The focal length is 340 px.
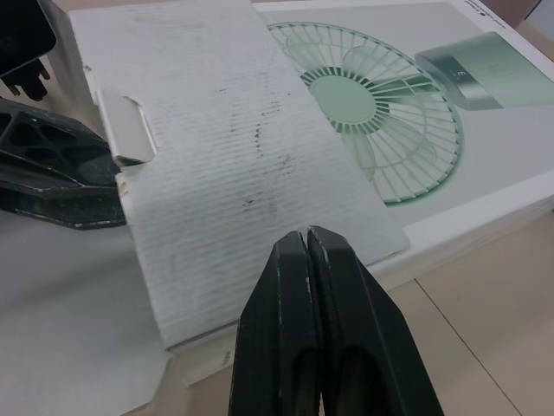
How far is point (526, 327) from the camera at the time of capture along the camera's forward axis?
0.634ft

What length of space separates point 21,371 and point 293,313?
0.14m

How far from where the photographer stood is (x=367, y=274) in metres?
0.07

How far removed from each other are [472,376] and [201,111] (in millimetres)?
184

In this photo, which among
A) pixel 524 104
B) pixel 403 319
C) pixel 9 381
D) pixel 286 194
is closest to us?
pixel 403 319

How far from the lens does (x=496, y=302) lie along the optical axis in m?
0.20

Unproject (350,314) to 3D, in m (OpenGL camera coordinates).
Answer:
(0.013, -0.020, -0.063)

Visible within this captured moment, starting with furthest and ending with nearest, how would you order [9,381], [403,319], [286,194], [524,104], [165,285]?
[524,104]
[9,381]
[286,194]
[165,285]
[403,319]

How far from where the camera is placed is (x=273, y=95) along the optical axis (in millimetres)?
132

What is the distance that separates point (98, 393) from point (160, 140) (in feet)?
0.36

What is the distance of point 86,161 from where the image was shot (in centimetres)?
13.0

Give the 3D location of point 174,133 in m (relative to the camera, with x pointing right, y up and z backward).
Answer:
(-0.035, 0.026, -0.114)

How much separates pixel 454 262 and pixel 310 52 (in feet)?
0.50

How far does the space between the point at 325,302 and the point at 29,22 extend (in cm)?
15.4

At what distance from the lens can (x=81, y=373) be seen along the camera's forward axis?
0.14 m

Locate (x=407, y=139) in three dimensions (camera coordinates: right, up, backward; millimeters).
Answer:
(51, 28, -133)

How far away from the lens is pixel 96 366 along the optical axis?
0.14m

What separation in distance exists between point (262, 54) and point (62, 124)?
3.37 inches

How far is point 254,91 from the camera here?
132 millimetres

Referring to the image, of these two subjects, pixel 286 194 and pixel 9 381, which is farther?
pixel 9 381

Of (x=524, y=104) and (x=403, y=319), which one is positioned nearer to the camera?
(x=403, y=319)

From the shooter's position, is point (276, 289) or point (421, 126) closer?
point (276, 289)

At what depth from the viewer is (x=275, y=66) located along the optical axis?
14.2 cm
